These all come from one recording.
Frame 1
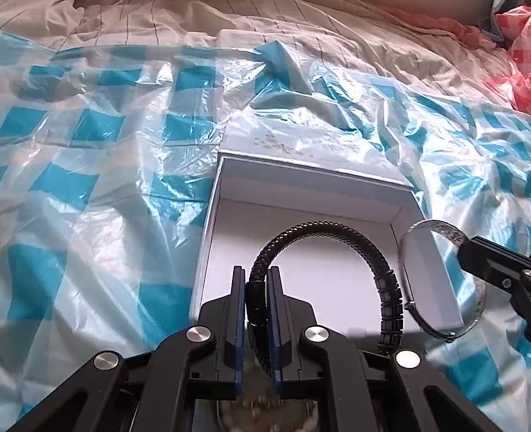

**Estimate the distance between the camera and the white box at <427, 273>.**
8.4 inches.

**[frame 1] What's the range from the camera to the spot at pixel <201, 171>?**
10.9 inches.

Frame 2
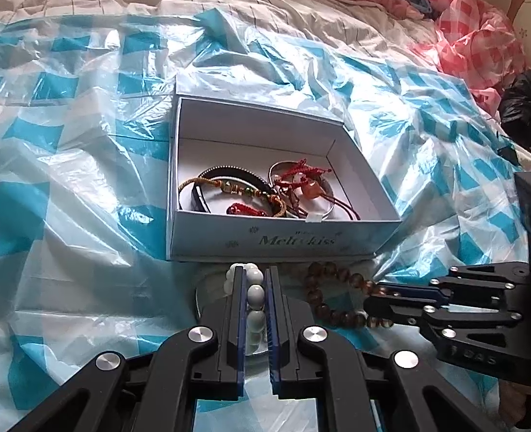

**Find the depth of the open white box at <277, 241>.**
8.1 inches.

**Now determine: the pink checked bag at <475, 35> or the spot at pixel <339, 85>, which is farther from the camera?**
The pink checked bag at <475, 35>.

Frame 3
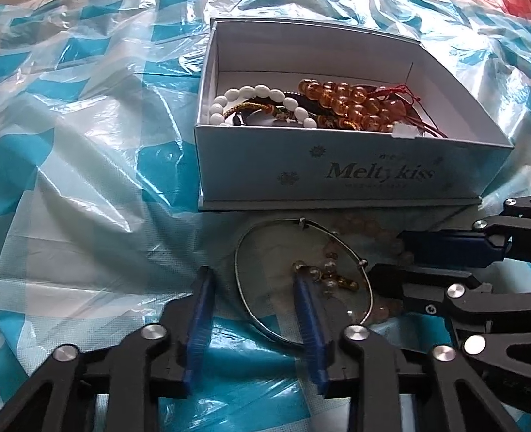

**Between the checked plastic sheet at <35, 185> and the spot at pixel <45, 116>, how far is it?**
2.5 inches.

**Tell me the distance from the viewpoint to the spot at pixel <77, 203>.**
4.3 inches.

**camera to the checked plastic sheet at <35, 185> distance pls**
4.2 inches.

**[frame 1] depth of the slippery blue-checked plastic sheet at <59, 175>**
8.8 inches.

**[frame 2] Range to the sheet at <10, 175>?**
6.0 inches.

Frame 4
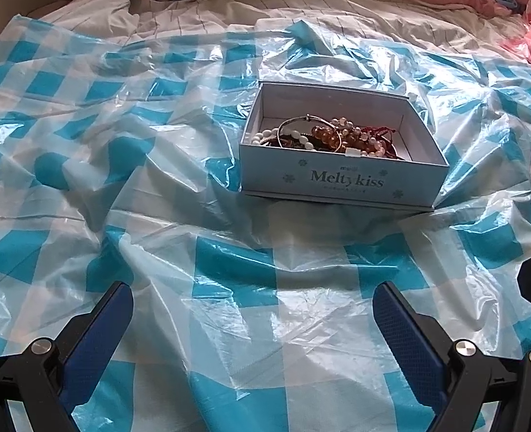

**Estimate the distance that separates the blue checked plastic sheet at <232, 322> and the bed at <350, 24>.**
25.8 inches.

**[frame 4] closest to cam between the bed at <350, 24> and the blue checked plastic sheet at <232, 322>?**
The blue checked plastic sheet.

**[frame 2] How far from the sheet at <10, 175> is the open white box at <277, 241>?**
7.9 inches.

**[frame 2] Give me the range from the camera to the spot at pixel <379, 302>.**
7.6 inches.

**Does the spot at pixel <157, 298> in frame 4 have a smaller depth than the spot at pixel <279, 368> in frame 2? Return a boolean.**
False

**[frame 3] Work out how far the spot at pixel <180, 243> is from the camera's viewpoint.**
4.8 inches.

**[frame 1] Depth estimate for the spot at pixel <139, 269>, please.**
7.7 inches.

